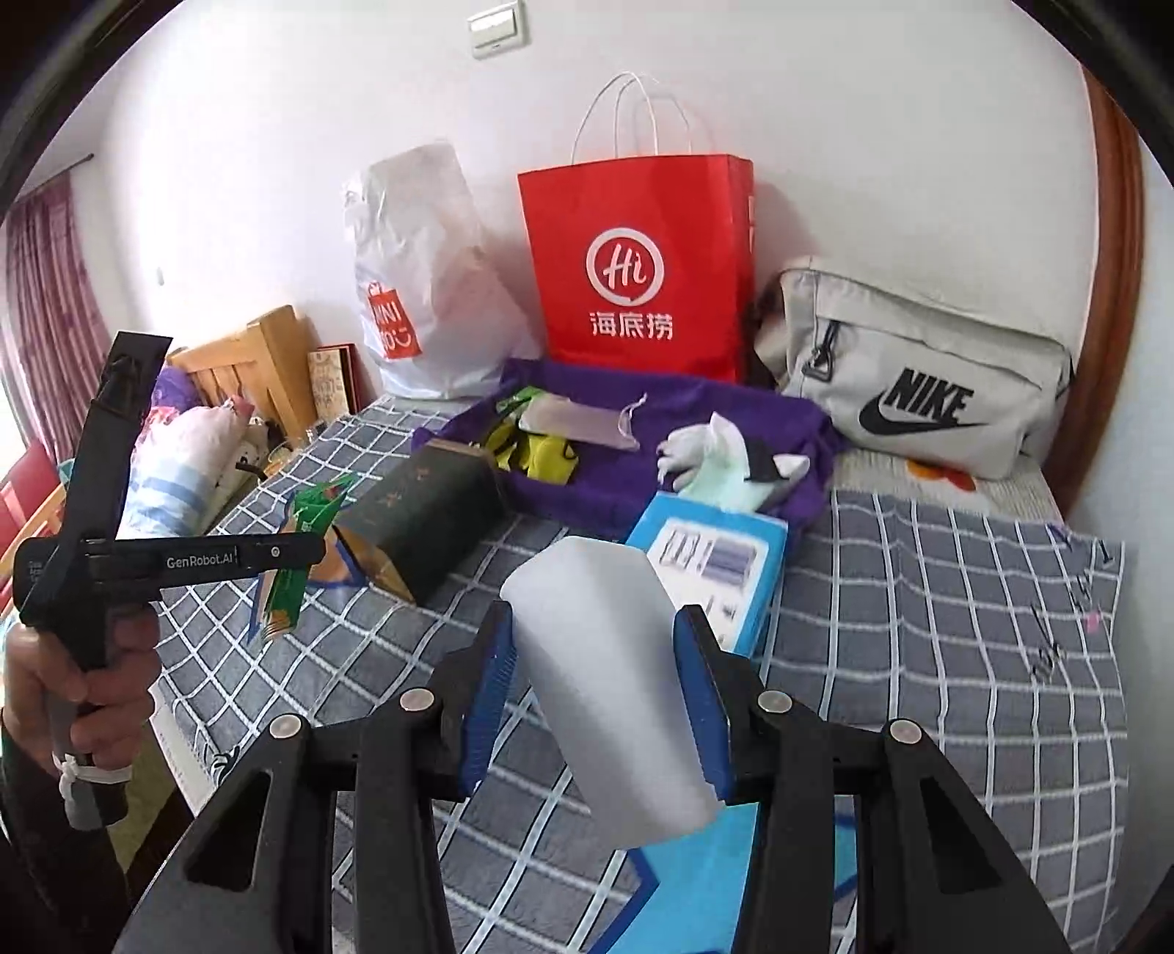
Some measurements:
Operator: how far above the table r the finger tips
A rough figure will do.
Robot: Roughly 0.13 metres.
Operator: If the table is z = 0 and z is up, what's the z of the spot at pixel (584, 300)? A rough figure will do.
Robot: Roughly 0.12 metres.
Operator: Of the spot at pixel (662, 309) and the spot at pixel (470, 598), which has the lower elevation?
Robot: The spot at pixel (470, 598).
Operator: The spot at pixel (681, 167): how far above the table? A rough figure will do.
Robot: Roughly 0.26 metres.
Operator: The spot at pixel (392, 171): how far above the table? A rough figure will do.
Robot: Roughly 0.31 metres.
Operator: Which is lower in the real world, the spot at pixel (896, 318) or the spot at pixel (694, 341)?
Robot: The spot at pixel (694, 341).
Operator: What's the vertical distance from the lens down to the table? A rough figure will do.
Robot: Roughly 0.24 metres.
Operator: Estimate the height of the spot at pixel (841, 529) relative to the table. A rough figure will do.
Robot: Roughly 0.00 metres.
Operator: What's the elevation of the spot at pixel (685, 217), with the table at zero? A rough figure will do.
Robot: Roughly 0.21 metres.
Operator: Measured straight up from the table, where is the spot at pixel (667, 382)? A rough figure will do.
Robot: Roughly 0.03 metres.
